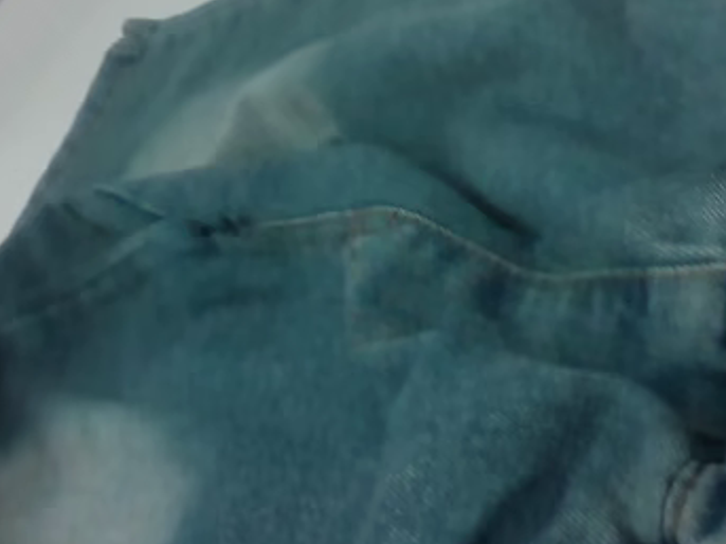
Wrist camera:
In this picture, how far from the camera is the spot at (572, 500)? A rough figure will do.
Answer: 24 centimetres.
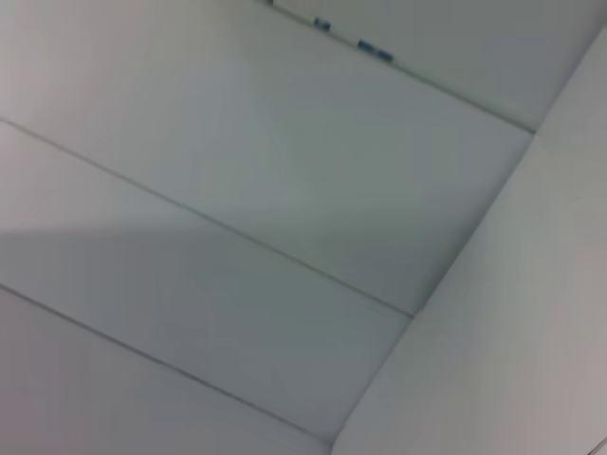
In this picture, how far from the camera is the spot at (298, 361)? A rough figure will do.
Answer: 117 centimetres.
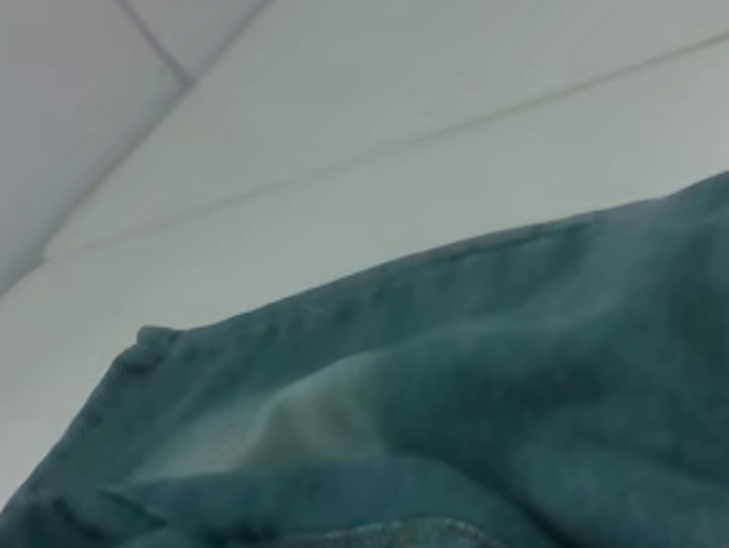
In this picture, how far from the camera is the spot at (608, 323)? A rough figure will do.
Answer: 39 centimetres.
